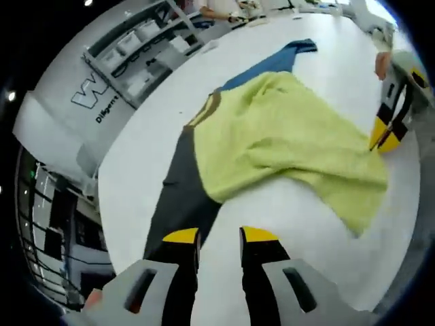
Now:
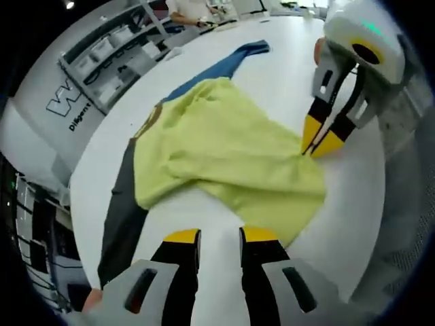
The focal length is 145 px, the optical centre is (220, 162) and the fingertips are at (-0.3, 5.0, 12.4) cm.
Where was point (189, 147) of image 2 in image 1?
[277, 134]
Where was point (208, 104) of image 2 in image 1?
[281, 95]
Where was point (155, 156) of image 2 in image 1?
[228, 145]
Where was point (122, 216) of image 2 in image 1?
[179, 210]
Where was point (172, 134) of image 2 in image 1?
[245, 122]
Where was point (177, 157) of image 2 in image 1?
[262, 145]
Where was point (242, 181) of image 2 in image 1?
[333, 171]
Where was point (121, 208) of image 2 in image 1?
[177, 200]
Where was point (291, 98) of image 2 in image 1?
[351, 98]
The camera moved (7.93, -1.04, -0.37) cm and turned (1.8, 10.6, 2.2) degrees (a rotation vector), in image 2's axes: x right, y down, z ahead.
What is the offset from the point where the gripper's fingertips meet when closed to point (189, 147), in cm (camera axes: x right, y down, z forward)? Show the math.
In image 1: (277, 134)
Lens distortion: small
Corrected for the turn = (277, 134) rotated by (-1.8, -10.6, -2.2) degrees = (247, 138)
Disparity in x = 247 - 189 = 58 px
Pixels from centre = 247 - 220 = 27 px
Depth = (focal length * move right - pixels from centre * move ahead) / disparity = (145 * 7.93 - 27 * (-0.37)) / 58 = (1149.85 - (-9.99)) / 58 = 1159.84 / 58 = 20.0 cm
Right of the camera = (x - centre x) * depth / focal length = (189 - 220) * 20.0 / 145 = -4.3 cm
Down from the camera = (y - centre y) * depth / focal length = (147 - 162) * 20.0 / 145 = -2.1 cm
From the fingertips = (right, down, depth) - fingertips = (-4.3, -2.1, 20.0) - (-0.3, 5.0, 12.4) = (-4.0, -7.1, 7.6) cm
Between the fingers? no
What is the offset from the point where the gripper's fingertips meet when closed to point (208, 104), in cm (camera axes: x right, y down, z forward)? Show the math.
In image 1: (281, 95)
Lens distortion: too large to triangulate
Depth by eye ~ 23.9 cm
Right of the camera ~ -2.2 cm
Down from the camera ~ -10.1 cm
From the fingertips = (right, down, depth) - fingertips = (-2.2, -10.1, 23.9) - (-0.3, 5.0, 12.4) = (-1.9, -15.1, 11.5) cm
Between the fingers? no
